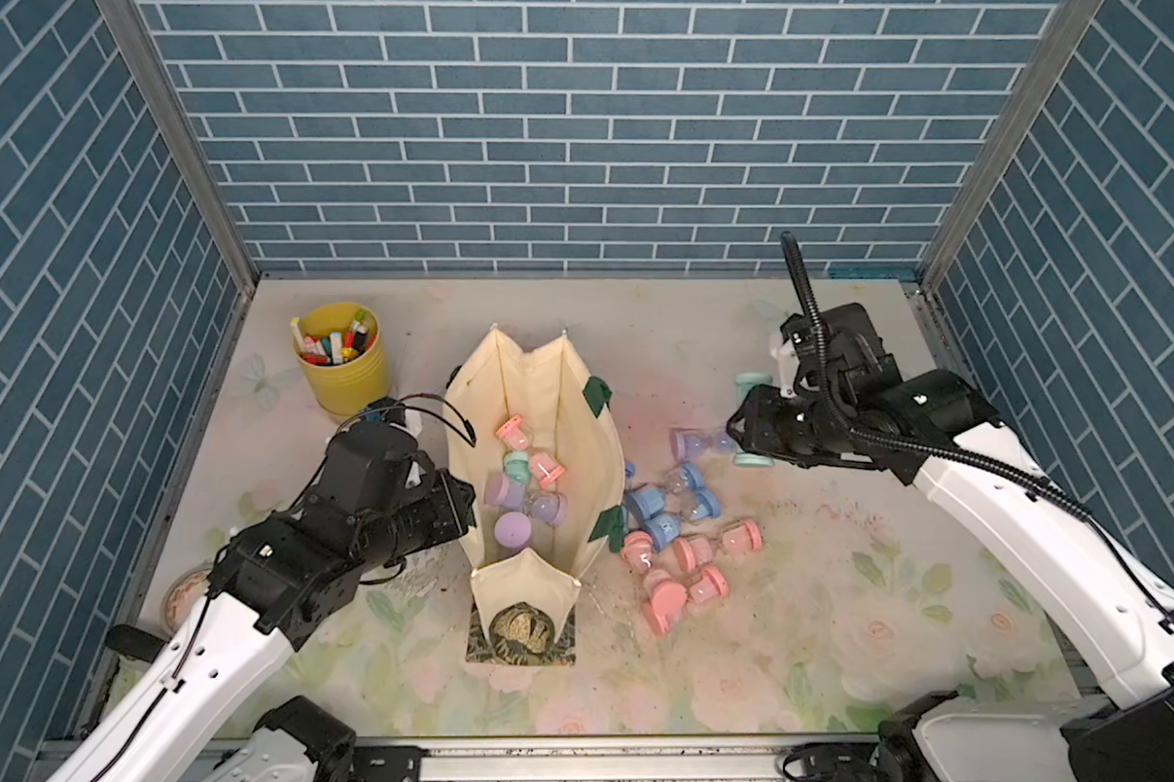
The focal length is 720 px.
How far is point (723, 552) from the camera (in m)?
0.91
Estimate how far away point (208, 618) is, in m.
0.48
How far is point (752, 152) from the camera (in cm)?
108.0
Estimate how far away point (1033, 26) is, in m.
0.94
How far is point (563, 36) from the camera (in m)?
0.94
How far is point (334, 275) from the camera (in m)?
1.27
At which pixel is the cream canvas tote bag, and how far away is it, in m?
(539, 447), 1.003 m
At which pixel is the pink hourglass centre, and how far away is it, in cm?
(547, 471), 93.6 cm
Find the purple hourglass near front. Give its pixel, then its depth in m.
(549, 506), 0.914 m
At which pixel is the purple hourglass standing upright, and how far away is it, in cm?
(513, 529), 83.1 cm
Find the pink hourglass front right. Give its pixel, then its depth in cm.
(747, 533), 90.2 cm
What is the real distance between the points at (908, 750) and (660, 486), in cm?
39.7
